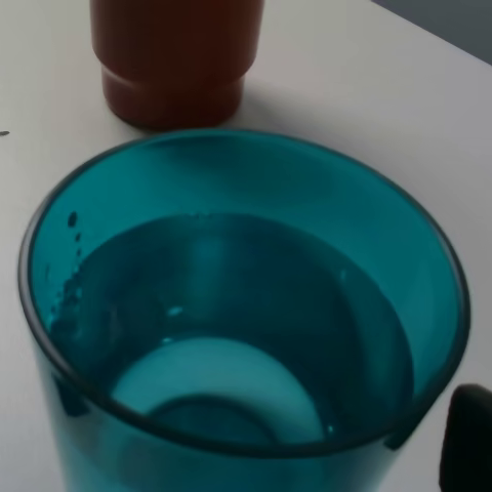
Query: how far ahead along the gripper direction is the cup at <176, 58>
[cm] Reply in plain English.
Result: Roughly 17.5 cm ahead of the tips.
Query: In the wrist image, what vertical offset does the cup at <176, 58> have from the end effector's pointing axis in cm? Reply in plain English.
Result: I'd say 4.6 cm up.
